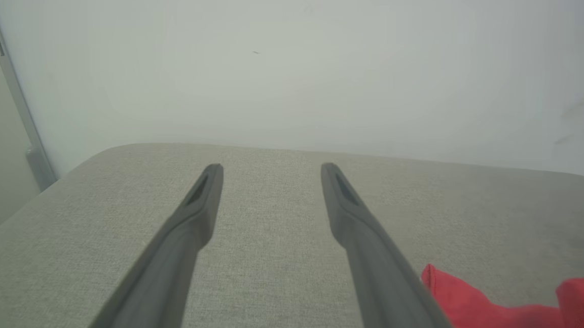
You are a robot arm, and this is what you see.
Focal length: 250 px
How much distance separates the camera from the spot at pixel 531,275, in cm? It's roughly 27.3 cm from the lens.
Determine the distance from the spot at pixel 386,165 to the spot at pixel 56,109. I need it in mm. I'd say 830 mm.
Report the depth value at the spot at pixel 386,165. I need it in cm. Roughly 46.2 cm from the viewpoint.
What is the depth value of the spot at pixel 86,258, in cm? 24.1 cm, roughly.
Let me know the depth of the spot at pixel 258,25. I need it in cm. Somewhere near 51.8 cm.
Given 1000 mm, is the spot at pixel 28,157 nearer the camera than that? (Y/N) Y
